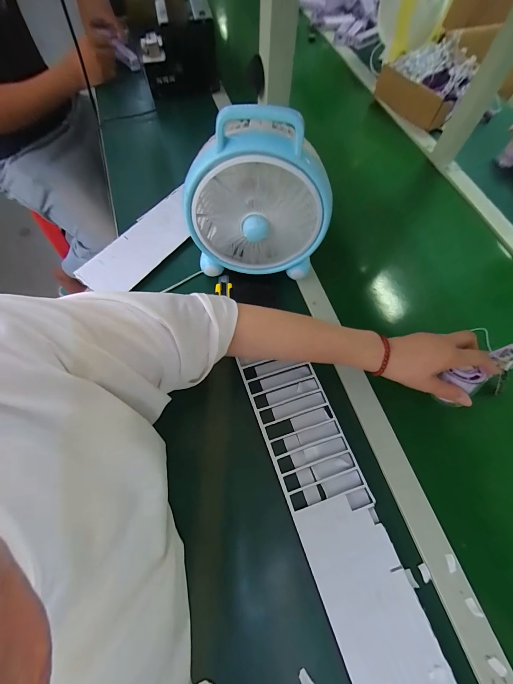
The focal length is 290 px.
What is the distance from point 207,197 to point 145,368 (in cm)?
25.6

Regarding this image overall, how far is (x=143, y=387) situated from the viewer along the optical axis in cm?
31.4

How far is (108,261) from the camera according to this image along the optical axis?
528mm

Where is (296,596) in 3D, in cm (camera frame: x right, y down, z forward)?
(4.8, 30.7, 35.2)

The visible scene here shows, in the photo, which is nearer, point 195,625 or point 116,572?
point 116,572

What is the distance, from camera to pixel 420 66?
0.744 metres

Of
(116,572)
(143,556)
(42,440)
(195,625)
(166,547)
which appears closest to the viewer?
(42,440)

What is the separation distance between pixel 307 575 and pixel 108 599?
23.9 cm

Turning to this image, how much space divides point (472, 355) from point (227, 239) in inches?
15.37

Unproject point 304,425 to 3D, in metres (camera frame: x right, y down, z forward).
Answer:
(0.071, 0.122, 0.428)

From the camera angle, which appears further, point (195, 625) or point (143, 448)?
point (195, 625)

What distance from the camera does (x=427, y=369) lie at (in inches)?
14.58

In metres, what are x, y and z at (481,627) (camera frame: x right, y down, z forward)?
(0.263, 0.333, 0.341)

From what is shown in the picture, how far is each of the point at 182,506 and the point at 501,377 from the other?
500 millimetres

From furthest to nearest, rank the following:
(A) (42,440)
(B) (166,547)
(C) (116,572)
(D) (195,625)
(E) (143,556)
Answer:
1. (D) (195,625)
2. (B) (166,547)
3. (E) (143,556)
4. (C) (116,572)
5. (A) (42,440)

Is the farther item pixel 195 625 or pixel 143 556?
pixel 195 625

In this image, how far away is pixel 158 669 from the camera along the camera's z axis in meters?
0.264

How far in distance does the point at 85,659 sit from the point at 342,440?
1.097 feet

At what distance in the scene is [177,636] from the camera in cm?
30.5

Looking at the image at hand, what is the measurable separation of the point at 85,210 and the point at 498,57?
107.8cm

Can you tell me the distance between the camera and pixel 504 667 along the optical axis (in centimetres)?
32.4

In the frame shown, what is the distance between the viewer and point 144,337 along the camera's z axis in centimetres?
29.0

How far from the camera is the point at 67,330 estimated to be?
0.241 meters
